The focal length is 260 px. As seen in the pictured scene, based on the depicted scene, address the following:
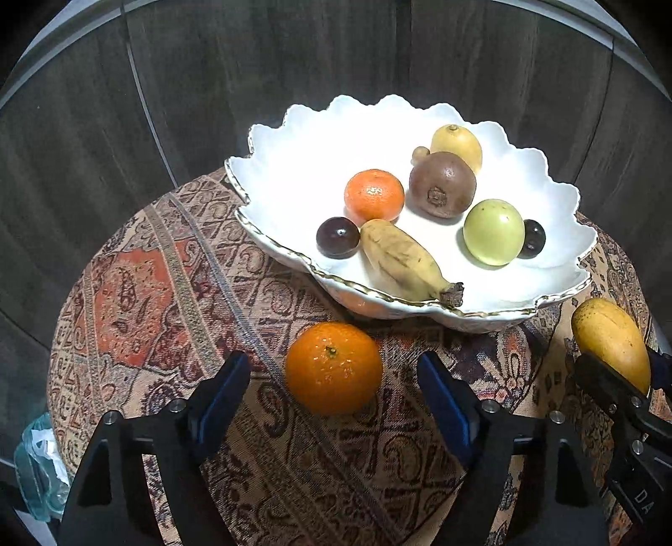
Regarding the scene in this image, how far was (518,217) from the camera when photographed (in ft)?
0.46

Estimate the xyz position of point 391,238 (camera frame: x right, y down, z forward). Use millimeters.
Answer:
(30, -24, 128)

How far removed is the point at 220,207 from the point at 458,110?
16.32 inches

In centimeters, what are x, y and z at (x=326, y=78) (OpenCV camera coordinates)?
(-1.0, -33.9, 32.4)

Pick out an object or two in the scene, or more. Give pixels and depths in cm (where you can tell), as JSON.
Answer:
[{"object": "white scalloped bowl", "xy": [293, 139], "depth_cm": 20.8}, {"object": "crumpled plastic bag", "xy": [37, 466]}, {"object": "green apple", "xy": [493, 230], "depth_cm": 14.4}, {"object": "patterned paisley cloth", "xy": [168, 272], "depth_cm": 18.4}, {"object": "banana", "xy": [398, 260], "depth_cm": 11.4}, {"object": "yellow mango", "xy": [610, 345]}]

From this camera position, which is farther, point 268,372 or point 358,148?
point 358,148

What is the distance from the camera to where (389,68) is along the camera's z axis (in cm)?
36.8

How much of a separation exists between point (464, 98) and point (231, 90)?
1.204 ft

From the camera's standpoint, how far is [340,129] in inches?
9.28

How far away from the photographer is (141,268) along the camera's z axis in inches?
7.38

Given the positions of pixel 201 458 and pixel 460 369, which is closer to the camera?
pixel 201 458

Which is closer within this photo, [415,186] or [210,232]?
[415,186]

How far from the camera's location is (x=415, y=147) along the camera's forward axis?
248mm

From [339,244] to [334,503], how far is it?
5.93 inches

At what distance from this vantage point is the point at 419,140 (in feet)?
0.81

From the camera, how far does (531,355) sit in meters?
0.13

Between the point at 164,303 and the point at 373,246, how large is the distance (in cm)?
15.6

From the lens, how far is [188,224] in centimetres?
21.6
